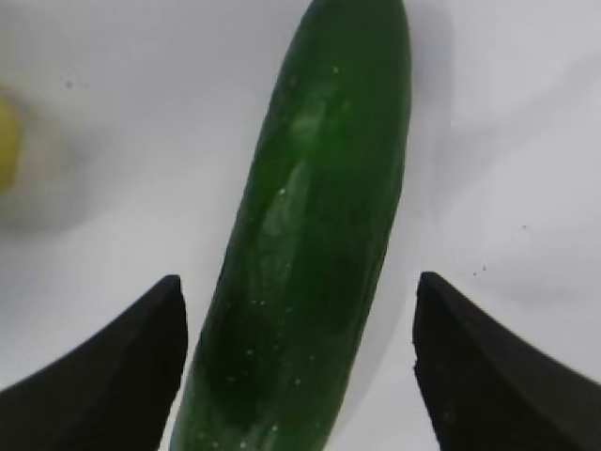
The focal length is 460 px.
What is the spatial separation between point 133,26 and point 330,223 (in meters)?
0.10

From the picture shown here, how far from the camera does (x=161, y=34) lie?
15.6 centimetres

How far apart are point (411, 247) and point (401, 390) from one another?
5.3 cm

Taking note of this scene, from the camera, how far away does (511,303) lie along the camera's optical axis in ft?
0.54

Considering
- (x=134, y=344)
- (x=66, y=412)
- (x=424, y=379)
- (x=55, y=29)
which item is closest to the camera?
(x=66, y=412)

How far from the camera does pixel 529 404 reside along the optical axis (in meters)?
0.07

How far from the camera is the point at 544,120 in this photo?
0.16 m

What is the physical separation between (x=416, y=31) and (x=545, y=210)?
7.7 centimetres

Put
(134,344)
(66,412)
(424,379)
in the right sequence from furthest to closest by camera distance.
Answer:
(424,379) > (134,344) > (66,412)

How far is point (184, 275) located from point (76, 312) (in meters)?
0.04

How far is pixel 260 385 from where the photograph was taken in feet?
0.38

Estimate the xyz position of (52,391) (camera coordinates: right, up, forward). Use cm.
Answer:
(-3.8, -2.7, 7.0)

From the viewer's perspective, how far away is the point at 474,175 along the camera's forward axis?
0.531ft

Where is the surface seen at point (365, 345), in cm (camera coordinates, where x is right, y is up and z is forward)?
(2.3, -4.9, 16.7)

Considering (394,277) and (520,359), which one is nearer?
(520,359)

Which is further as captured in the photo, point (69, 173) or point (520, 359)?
point (69, 173)

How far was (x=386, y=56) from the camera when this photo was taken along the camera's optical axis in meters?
0.12

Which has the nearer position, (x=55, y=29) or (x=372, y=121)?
(x=372, y=121)

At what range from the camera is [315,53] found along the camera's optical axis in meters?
0.12

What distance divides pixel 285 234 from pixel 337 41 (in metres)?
0.05

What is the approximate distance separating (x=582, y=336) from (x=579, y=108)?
0.266 ft

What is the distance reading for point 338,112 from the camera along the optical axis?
0.369ft

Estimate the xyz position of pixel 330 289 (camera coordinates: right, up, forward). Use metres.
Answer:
(0.007, -0.021, 0.116)
